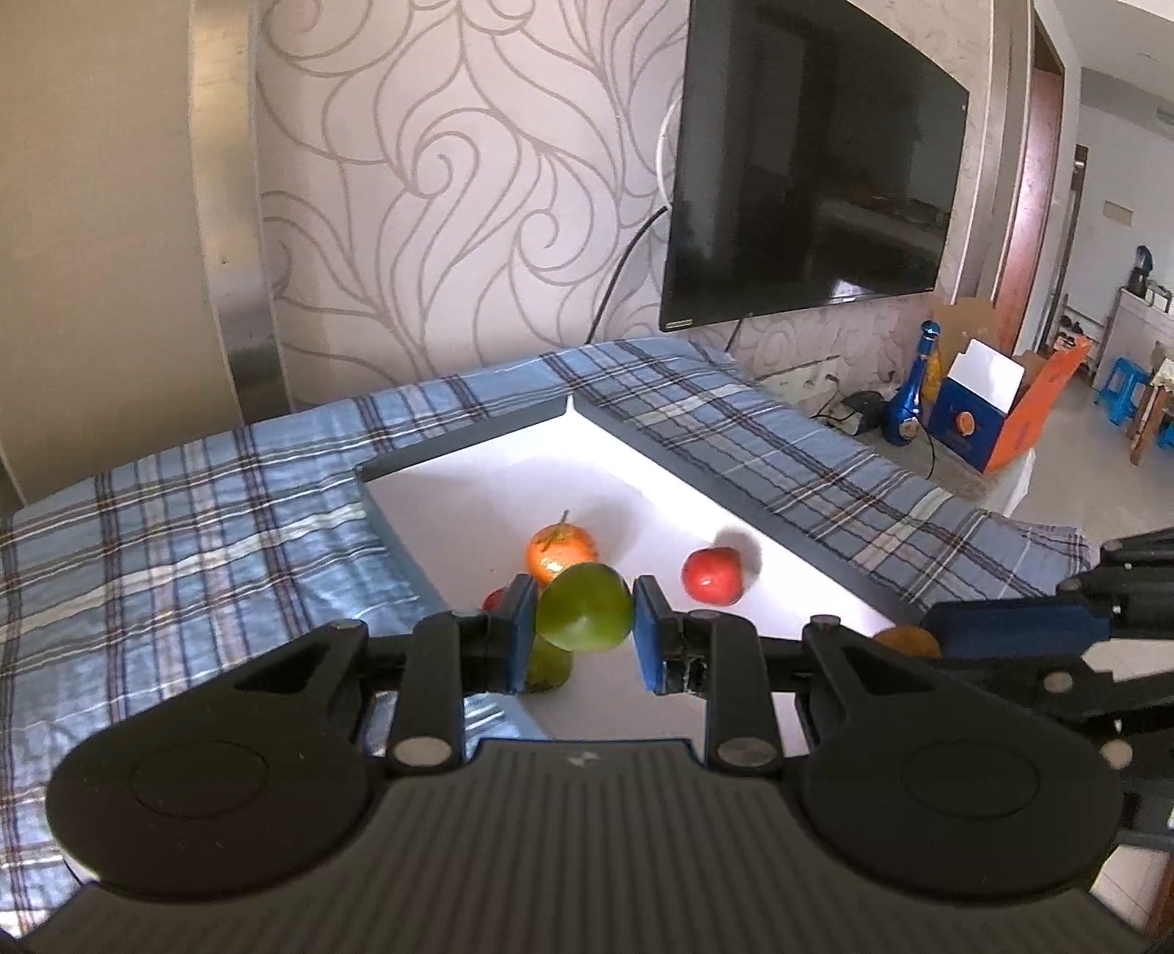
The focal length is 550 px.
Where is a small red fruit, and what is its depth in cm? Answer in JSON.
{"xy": [711, 574], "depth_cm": 27.2}
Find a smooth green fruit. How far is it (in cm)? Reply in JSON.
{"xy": [585, 607], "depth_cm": 14.0}
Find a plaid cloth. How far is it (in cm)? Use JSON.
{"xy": [177, 564], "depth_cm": 28.3}
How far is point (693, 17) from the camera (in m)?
0.452
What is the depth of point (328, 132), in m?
0.415
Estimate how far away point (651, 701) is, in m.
0.240
